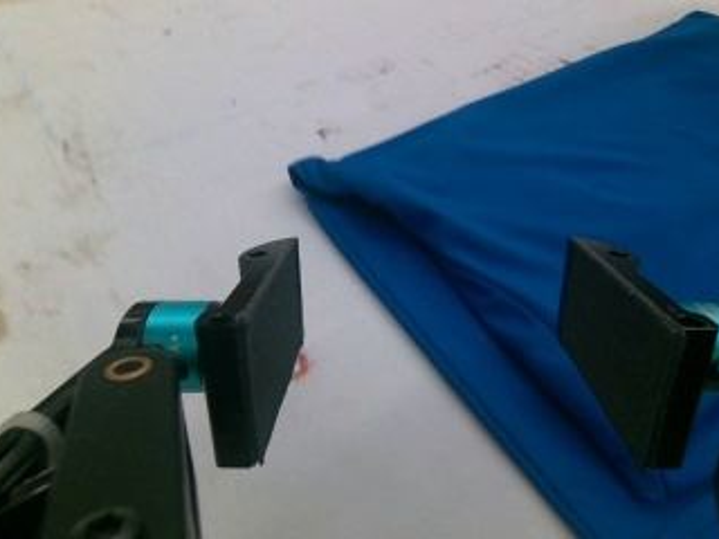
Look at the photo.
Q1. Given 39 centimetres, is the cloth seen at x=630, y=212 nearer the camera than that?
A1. yes

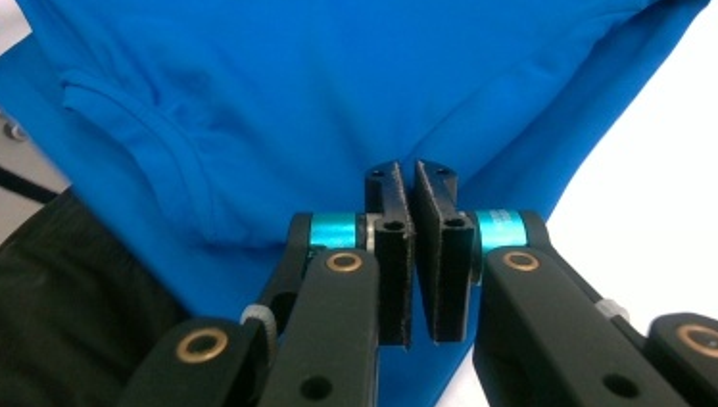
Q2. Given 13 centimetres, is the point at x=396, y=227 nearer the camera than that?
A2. yes

